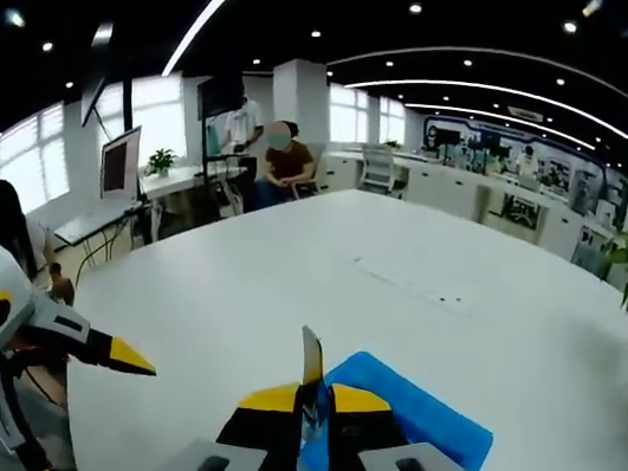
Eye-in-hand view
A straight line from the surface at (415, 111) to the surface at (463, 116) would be 1.19 m long.
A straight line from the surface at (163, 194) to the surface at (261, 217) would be 1.52 m long.
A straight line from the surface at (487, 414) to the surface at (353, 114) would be 5.60 m long.
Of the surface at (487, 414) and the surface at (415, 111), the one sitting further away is the surface at (415, 111).
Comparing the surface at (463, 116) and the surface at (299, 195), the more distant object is the surface at (463, 116).
